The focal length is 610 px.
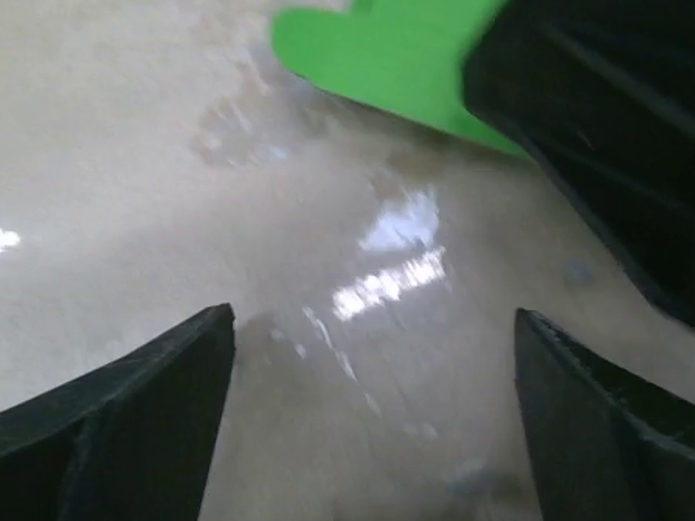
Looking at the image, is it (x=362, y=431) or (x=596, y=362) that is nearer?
(x=596, y=362)

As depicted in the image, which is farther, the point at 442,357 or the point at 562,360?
the point at 442,357

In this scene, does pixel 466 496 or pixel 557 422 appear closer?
pixel 557 422

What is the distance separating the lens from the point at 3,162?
18.0 cm

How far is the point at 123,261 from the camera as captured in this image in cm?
17.0

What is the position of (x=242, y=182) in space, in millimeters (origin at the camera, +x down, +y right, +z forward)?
(-22, -29, 172)

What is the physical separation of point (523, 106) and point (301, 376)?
8.9cm

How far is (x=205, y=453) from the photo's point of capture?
0.436ft

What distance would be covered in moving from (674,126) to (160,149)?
0.142 metres

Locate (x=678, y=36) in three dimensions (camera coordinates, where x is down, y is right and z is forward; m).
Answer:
(-0.028, 0.041, 0.069)

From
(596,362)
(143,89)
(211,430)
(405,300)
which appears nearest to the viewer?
(596,362)

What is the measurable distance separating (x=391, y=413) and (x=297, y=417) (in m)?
0.024

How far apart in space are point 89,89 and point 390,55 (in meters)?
0.092

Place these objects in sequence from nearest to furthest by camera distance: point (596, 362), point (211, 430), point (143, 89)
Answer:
point (596, 362) < point (211, 430) < point (143, 89)

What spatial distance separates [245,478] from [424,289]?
6.5cm

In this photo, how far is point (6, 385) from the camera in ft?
0.541

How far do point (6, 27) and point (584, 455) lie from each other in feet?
0.654

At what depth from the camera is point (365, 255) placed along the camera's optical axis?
16.5cm

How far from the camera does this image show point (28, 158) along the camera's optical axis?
179mm

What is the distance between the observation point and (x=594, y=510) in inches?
3.47

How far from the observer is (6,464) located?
0.226ft

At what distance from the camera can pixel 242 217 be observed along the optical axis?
6.69 inches

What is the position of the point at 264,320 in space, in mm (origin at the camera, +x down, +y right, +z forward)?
(15, -21, 163)
